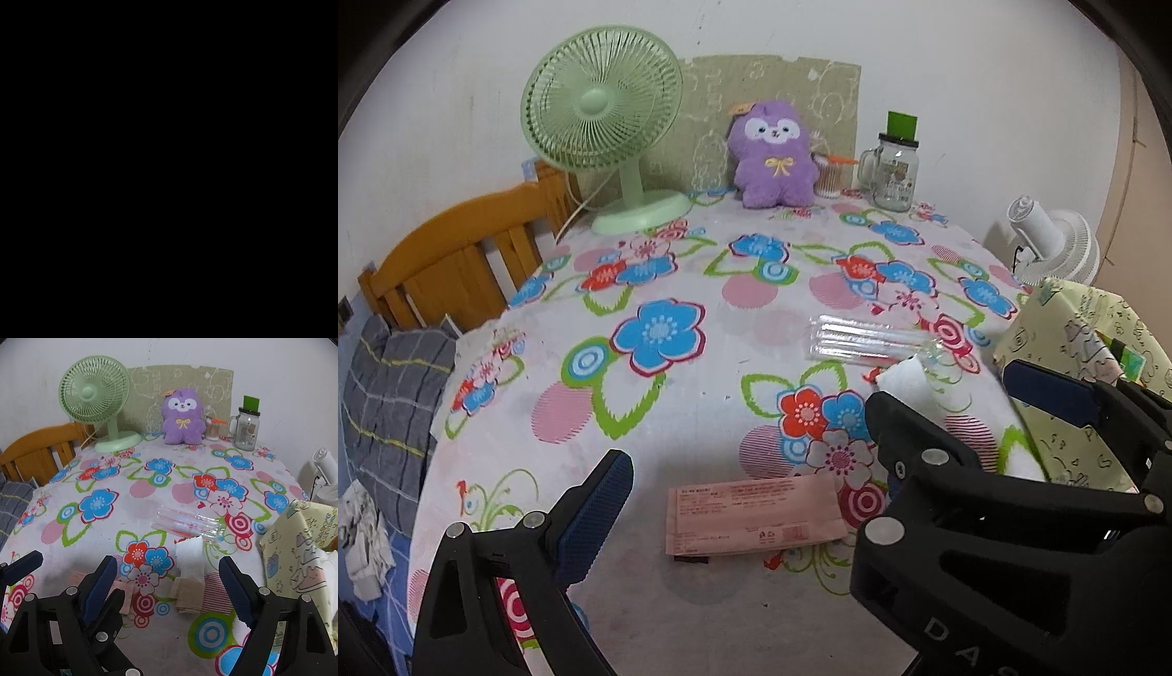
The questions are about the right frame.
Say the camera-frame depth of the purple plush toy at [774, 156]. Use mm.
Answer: Roughly 424 mm from the viewpoint.
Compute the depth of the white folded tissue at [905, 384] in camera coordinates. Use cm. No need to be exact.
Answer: I'd estimate 20 cm.
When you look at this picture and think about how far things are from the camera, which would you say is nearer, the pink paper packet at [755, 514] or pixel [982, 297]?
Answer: The pink paper packet at [755, 514] sits closer.
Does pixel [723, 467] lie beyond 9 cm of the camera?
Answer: yes
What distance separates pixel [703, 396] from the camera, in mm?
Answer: Depth: 216 mm.
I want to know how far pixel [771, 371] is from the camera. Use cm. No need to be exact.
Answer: Approximately 23 cm.
